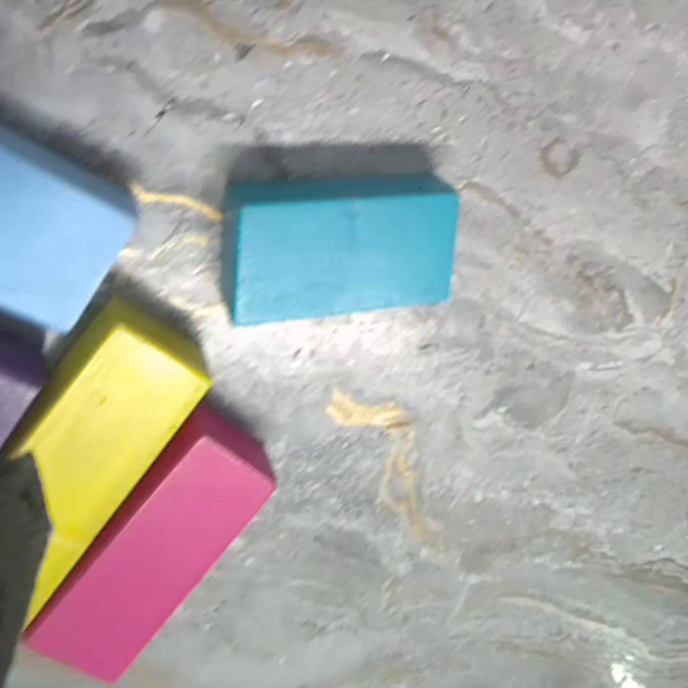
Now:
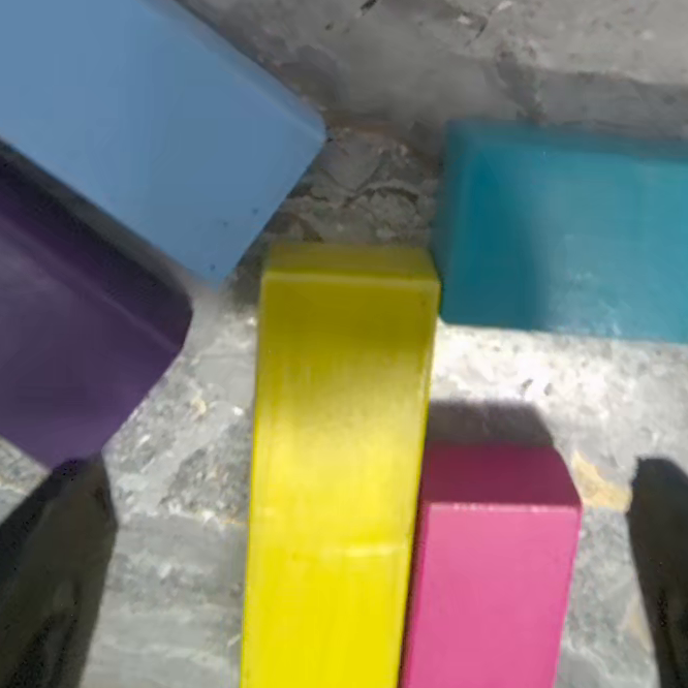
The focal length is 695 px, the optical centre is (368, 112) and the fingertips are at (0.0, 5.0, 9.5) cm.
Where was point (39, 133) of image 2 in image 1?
out of view
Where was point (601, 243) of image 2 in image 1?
[332, 255]
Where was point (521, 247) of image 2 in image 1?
[281, 267]
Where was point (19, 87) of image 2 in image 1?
out of view
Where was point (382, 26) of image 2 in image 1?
[172, 128]
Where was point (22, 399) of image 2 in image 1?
out of view
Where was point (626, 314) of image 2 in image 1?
[353, 296]
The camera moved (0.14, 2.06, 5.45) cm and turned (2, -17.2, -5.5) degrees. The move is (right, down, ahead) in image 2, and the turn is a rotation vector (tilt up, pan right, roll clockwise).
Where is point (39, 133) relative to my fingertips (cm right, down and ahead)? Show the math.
Same point in image 1: out of view, so can't triangulate
Depth by eye ≈ 9.9 cm
Right of the camera = (x − centre x) × depth ÷ focal length = (39 − 368) × 9.9 ÷ 695 = -4.7 cm
Down from the camera = (y − centre y) × depth ÷ focal length = (133 − 112) × 9.9 ÷ 695 = 0.3 cm
From the fingertips = (right, down, depth) − fingertips = (-4.7, 0.3, 9.9) − (0.0, 5.0, 9.5) = (-4.7, -4.7, 0.4) cm
Between the fingers? no
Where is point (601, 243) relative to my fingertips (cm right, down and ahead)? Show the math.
Same point in image 1: (332, 255)
Lens distortion: small
Corrected for the turn = (332, 255) rotated by (-2, 17.2, 5.5) degrees = (529, 291)
Parallax in x = 529 − 601 = -72 px
Pixels from centre = 529 − 368 = 161 px
Depth = (focal length × move right − pixels from centre × move ahead) ÷ parallax = (695 × 0.14 − 161 × 5.45) ÷ (-72) = (97.3 − 877.45) ÷ (-72) = -780.15 ÷ (-72) = 10.8 cm
Right of the camera = (x − centre x) × depth ÷ focal length = (601 − 368) × 10.8 ÷ 695 = 3.6 cm
Down from the camera = (y − centre y) × depth ÷ focal length = (243 − 112) × 10.8 ÷ 695 = 2.0 cm
From the fingertips = (right, down, depth) − fingertips = (3.6, 2.0, 10.8) − (0.0, 5.0, 9.5) = (3.6, -3.0, 1.3) cm
Between the fingers? no
